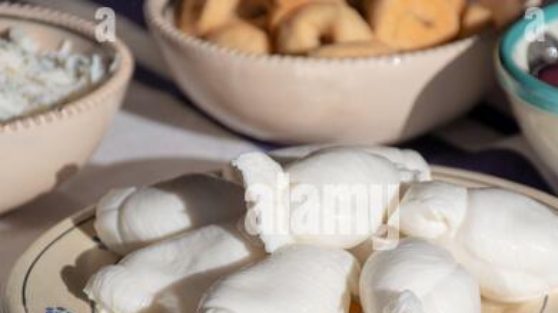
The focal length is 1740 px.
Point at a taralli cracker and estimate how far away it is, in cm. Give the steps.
Position in the image: (352, 50)
Edge pixels: (309, 52), (391, 49)
Size in pixels = √((391 - 309)² + (52 - 49)²) = 82 px
Actual size ≈ 3.9 cm
Depth = focal length · actual size / size in pixels = 1740 · 3.9 / 82 = 82.8 cm
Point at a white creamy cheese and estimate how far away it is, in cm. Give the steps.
Position in the image: (326, 195)
Edge pixels: (249, 207), (429, 176)
Size in pixels = √((429 - 249)² + (207 - 176)²) = 183 px
Actual size ≈ 7.2 cm
Depth = focal length · actual size / size in pixels = 1740 · 7.2 / 183 = 68.5 cm
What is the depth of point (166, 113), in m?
0.938
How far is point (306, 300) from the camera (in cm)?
65.9
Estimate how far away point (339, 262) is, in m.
0.677
